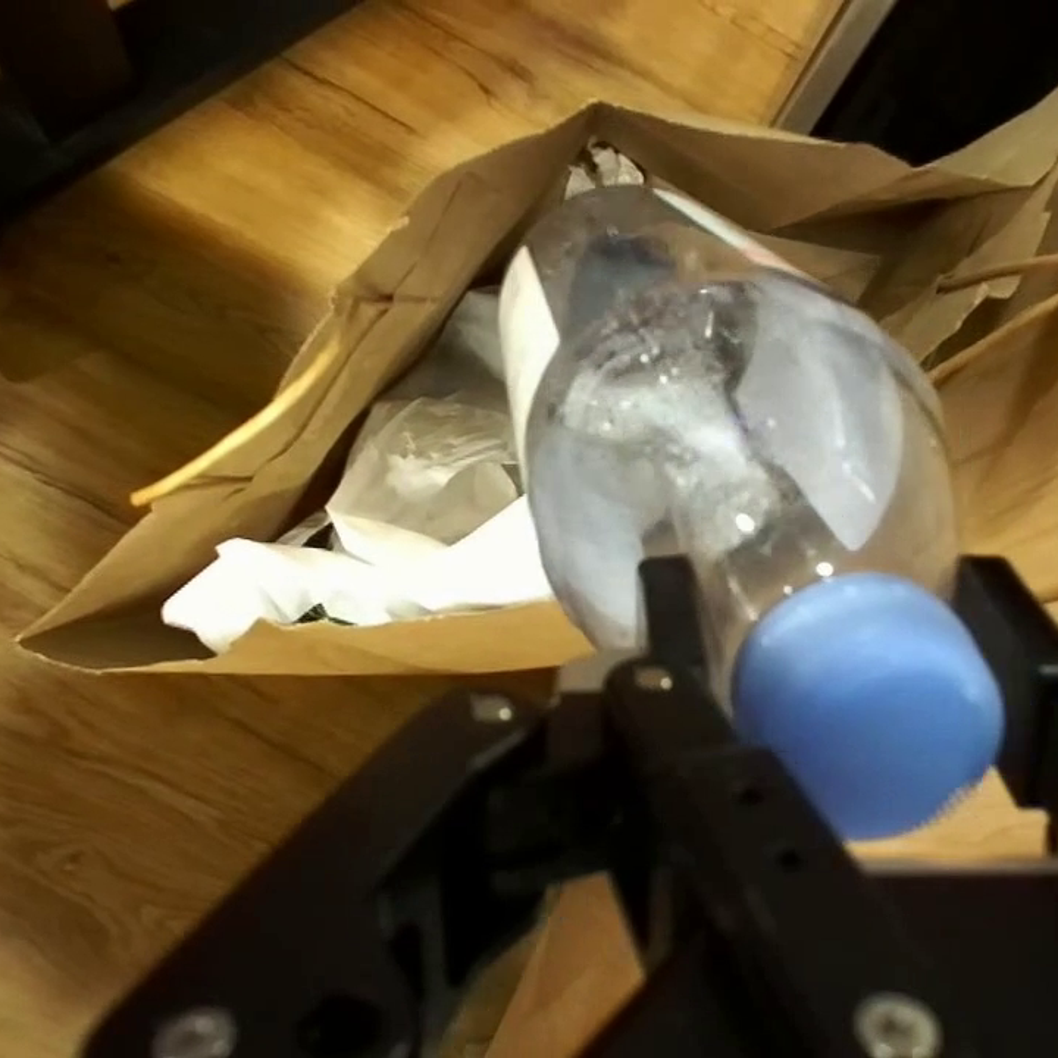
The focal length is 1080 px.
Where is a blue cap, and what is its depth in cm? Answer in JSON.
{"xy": [869, 700], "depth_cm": 13.4}
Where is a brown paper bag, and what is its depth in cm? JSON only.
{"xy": [823, 193], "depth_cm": 37.2}
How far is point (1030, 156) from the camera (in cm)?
37.1
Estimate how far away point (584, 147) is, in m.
0.363
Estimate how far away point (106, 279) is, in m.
0.846
